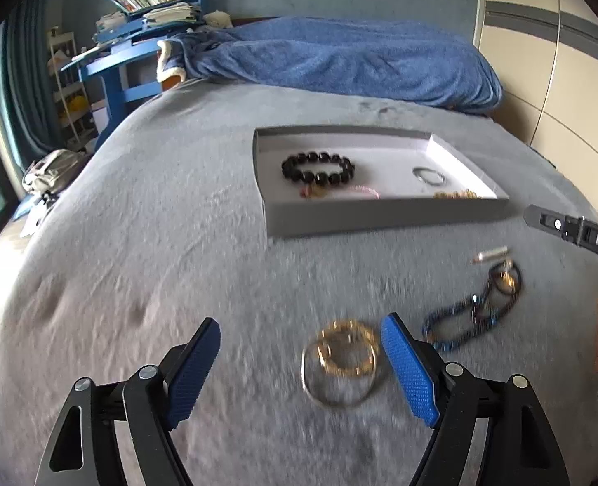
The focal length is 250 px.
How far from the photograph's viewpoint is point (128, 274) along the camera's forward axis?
0.587ft

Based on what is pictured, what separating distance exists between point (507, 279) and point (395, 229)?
128mm

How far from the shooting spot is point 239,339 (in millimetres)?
149

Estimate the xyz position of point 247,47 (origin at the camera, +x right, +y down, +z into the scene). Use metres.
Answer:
(-0.193, -0.734, 0.728)

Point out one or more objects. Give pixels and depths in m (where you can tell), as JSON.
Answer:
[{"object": "pink cord", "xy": [364, 189]}, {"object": "dark beaded strands", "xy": [473, 312]}, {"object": "tray", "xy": [384, 219], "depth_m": 0.215}, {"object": "silver ring", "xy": [337, 384]}, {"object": "gold bangle", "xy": [346, 347]}]

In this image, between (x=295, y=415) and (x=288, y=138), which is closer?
(x=295, y=415)

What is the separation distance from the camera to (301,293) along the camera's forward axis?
6.94 inches

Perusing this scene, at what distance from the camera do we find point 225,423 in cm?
11.0

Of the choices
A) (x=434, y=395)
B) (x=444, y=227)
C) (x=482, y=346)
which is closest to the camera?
(x=434, y=395)

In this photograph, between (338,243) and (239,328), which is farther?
(338,243)

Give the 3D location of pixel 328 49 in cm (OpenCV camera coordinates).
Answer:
(10.4, -71.6, 73.2)

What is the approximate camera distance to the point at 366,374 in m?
0.13

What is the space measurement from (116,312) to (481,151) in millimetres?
693

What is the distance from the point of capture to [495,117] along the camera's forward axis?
1.16 m

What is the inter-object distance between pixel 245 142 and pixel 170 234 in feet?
0.70

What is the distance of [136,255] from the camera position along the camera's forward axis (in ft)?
0.64

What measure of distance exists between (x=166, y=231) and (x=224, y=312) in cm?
10.9

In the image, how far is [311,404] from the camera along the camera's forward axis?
121 millimetres
